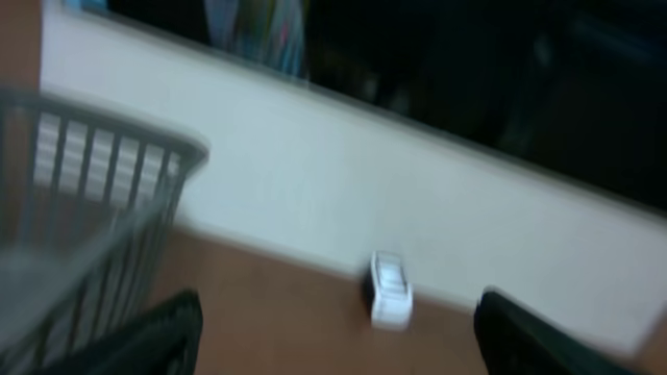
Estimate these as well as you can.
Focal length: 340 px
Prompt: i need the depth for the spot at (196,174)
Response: The spot at (196,174) sits about 0.735 meters away.

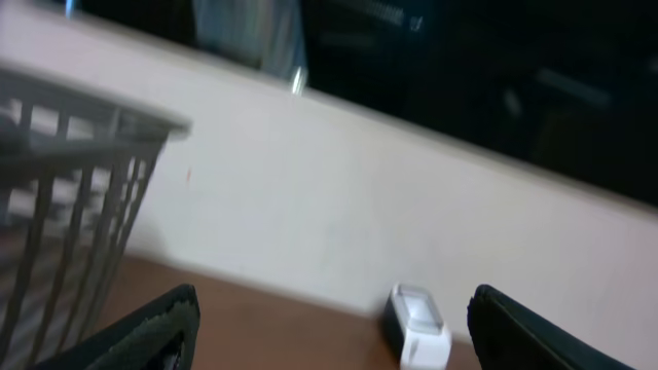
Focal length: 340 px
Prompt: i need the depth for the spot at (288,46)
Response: The spot at (288,46) sits about 0.585 meters away.

